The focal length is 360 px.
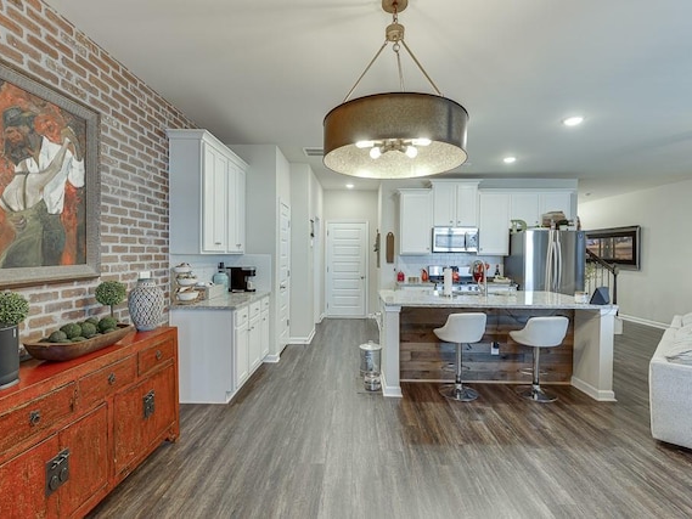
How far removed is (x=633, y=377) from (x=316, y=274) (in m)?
4.53

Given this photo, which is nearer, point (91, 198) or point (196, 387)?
point (91, 198)

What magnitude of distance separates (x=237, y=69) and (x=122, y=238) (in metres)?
1.53

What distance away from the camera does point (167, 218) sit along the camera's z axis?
332 cm

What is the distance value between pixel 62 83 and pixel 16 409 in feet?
6.02

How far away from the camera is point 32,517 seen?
1454mm

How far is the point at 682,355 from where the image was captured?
2.62 metres

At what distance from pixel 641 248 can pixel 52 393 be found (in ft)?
30.0

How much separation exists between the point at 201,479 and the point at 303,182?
4122 mm

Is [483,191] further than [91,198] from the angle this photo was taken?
Yes

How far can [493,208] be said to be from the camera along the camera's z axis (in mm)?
5827

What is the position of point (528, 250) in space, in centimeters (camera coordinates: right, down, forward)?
(270, -13, 535)

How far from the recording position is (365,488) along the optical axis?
2.12m

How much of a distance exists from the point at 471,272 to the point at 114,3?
218 inches

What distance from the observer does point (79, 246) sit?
7.33ft

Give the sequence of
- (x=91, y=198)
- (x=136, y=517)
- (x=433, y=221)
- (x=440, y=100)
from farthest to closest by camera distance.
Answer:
(x=433, y=221)
(x=91, y=198)
(x=136, y=517)
(x=440, y=100)

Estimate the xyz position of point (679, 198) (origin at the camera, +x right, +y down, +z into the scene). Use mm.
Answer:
(5909, -1079, 6441)

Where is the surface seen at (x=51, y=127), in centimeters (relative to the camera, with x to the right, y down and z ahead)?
(-166, -75, 201)

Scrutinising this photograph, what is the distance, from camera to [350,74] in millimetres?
2716

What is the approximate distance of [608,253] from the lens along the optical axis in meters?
8.03

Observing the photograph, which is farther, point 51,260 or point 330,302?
point 330,302

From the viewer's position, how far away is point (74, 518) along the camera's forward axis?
166cm

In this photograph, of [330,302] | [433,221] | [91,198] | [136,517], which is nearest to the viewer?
[136,517]
